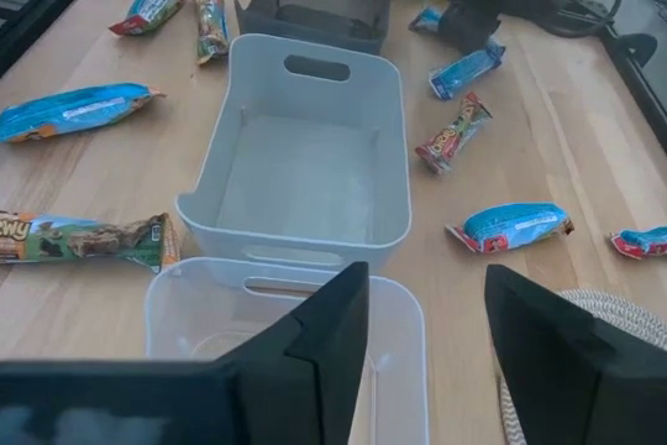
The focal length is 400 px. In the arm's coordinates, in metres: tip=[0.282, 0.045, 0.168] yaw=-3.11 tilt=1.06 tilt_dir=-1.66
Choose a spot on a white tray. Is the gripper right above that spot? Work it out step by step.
White tray: at (302, 155)
Spot straight below the gripper: (345, 433)
Gap right in the image ~ -0.058 m
Gap up in the image ~ 0.225 m
Image right, in the arm's axes = (cos(yaw), sin(yaw)) = (cos(-3.11), sin(-3.11)) = (-1.000, -0.032)
Image up, in the arm's axes = (-sin(yaw), cos(yaw)) = (0.032, -1.000)
Move = gap right * image right + gap up * image up = -0.058 * (-1.000, -0.032) + 0.225 * (0.032, -1.000) = (0.065, -0.223) m
New position = tip + move = (0.282, 0.045) + (0.065, -0.223) = (0.347, -0.178) m
Distance to move = sqrt(0.065**2 + (-0.223)**2) = 0.232 m
Lined up (within 0.02 m)? 0.232 >= 0.02, so no
